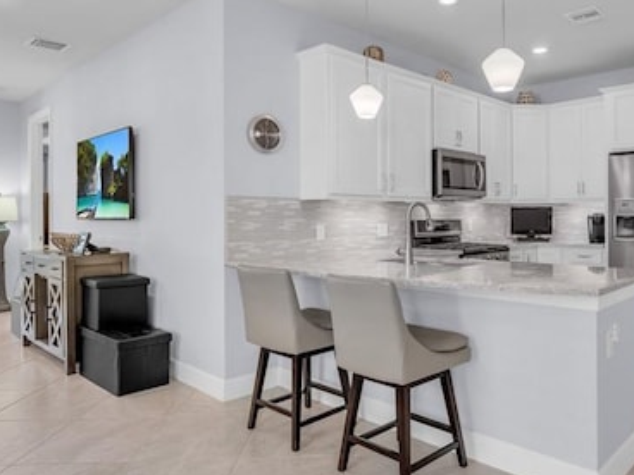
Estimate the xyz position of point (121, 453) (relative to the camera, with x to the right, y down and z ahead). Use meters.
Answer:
(-0.94, 1.07, 2.87)

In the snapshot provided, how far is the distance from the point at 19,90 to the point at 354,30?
178 inches

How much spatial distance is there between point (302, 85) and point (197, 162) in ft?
3.06

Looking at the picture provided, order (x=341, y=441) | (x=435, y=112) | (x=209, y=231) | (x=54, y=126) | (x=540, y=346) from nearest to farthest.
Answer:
(x=540, y=346) < (x=341, y=441) < (x=209, y=231) < (x=435, y=112) < (x=54, y=126)

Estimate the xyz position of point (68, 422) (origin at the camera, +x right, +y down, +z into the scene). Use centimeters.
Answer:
(-139, 106, 336)

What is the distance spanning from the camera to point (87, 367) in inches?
166

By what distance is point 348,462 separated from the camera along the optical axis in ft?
8.40

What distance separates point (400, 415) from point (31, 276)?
4094mm

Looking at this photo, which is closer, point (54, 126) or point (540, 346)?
point (540, 346)

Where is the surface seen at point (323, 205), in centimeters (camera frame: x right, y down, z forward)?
(7, -25, 415)

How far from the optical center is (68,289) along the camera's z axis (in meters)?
4.29

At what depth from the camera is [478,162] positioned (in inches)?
191

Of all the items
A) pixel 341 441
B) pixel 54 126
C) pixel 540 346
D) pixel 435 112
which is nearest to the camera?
pixel 540 346

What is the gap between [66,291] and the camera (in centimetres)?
430

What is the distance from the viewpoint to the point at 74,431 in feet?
10.6

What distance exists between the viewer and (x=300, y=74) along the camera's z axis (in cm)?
389

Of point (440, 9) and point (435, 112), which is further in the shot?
point (435, 112)

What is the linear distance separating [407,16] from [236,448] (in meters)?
3.15

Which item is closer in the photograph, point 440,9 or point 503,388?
point 503,388

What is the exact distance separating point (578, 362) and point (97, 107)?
473cm

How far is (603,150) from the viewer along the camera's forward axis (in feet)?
15.0

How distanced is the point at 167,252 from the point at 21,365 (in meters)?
1.62

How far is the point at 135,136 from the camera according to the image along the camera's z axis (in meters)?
4.48
